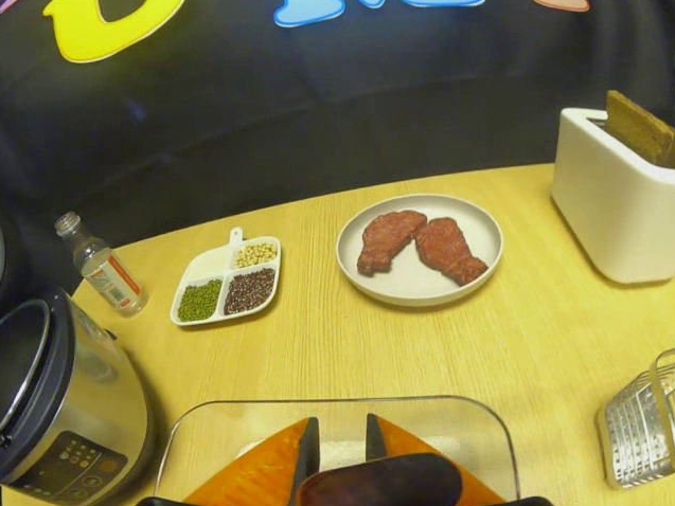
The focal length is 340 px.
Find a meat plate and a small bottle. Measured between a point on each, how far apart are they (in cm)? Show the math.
Meat plate: pixel (409, 287), depth ≈ 36.7 cm
Small bottle: pixel (103, 271), depth ≈ 38.2 cm
Offset in the image plane ≈ 40.6 cm
Depth offset = 38.2 - 36.7 = 1.5 cm
Straight-line distance = √(offset in the image plane² + depth offset²) = √(40.6² + 1.5²) = 40.6 cm
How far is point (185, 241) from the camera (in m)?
0.551
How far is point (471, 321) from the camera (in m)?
0.323
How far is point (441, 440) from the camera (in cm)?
23.6
